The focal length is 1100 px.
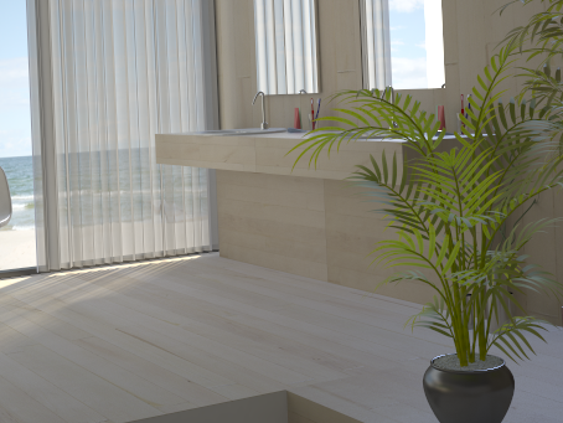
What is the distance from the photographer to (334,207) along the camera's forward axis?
5.64 metres

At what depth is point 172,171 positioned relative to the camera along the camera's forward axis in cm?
670

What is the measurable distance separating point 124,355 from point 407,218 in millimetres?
1604

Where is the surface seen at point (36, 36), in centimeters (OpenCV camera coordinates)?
(-139, -99, 615)

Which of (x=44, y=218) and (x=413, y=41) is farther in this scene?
(x=44, y=218)

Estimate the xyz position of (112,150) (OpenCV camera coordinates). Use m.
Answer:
(-1.00, -0.36, 6.47)

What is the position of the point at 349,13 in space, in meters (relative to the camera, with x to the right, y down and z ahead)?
(0.35, -1.02, 5.59)

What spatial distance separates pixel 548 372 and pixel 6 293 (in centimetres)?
307

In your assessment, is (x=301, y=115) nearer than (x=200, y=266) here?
Yes

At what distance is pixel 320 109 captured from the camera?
233 inches

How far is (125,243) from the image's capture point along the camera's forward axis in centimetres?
657

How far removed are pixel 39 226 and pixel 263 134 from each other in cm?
148

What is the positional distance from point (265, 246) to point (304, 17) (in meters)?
1.32

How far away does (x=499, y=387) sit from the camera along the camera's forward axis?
3.11m

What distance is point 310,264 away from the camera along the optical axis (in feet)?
19.3

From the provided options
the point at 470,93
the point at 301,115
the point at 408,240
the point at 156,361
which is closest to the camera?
the point at 408,240

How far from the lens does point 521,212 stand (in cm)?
466

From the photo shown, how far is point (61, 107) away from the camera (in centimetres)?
626

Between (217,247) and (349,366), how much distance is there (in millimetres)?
2913

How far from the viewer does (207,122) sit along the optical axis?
6.80 meters

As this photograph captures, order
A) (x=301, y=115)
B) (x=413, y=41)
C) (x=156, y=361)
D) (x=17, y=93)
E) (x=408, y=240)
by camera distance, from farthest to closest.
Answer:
(x=17, y=93) → (x=301, y=115) → (x=413, y=41) → (x=156, y=361) → (x=408, y=240)

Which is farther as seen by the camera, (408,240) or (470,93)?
(470,93)

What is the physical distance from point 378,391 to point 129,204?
3.13 metres
